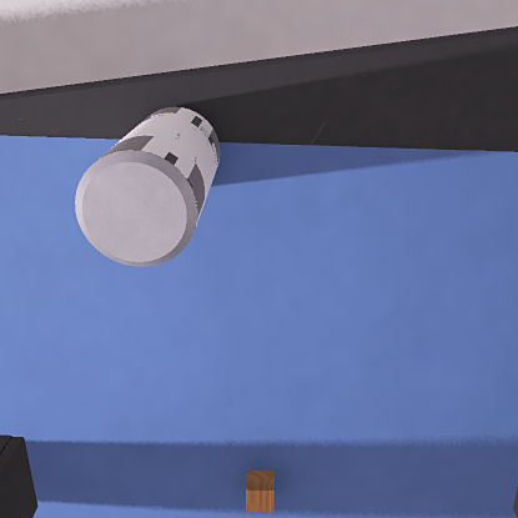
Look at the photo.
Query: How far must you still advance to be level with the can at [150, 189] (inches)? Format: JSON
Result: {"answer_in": 6.2}
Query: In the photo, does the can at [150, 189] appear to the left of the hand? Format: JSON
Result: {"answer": true}
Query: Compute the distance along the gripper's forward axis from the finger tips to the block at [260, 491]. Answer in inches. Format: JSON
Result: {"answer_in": 10.6}
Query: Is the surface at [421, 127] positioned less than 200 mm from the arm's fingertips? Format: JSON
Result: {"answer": false}
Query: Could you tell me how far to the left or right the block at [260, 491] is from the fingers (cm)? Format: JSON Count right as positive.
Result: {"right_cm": -1.4}
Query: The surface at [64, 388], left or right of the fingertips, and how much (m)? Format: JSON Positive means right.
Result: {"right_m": -0.161}
